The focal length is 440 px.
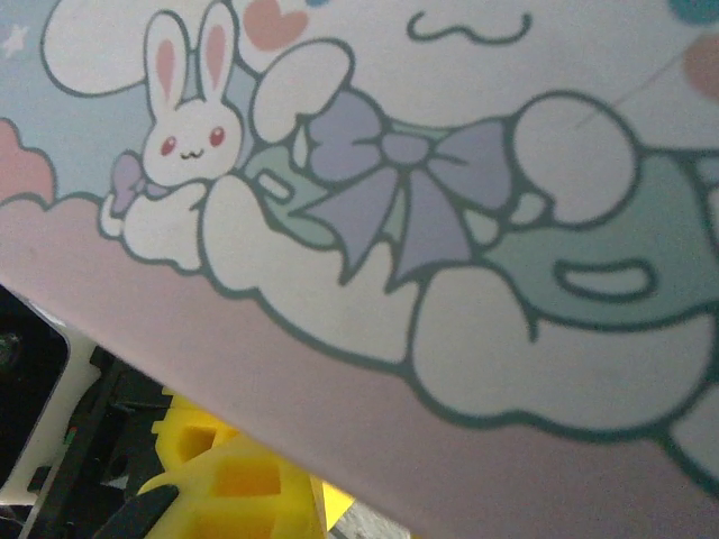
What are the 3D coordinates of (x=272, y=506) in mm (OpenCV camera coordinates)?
(-12, 32, 59)

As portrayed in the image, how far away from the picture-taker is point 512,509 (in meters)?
0.045

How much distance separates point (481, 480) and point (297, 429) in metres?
0.022

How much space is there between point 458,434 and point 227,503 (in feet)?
0.112

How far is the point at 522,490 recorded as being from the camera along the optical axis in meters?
0.045

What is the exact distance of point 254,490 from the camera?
0.208ft

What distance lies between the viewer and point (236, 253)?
60 mm

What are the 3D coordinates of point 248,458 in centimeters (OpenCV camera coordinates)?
(-1.8, 3.1, 7.1)

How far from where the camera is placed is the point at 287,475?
0.064 meters

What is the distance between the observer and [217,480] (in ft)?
0.214

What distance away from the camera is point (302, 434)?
0.174 feet

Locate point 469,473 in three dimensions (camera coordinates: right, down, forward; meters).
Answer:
(0.012, 0.022, 0.047)

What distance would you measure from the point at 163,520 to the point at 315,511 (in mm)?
20

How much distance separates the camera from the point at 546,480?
0.044m

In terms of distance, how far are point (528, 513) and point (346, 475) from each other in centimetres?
2.0

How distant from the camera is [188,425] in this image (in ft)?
0.398
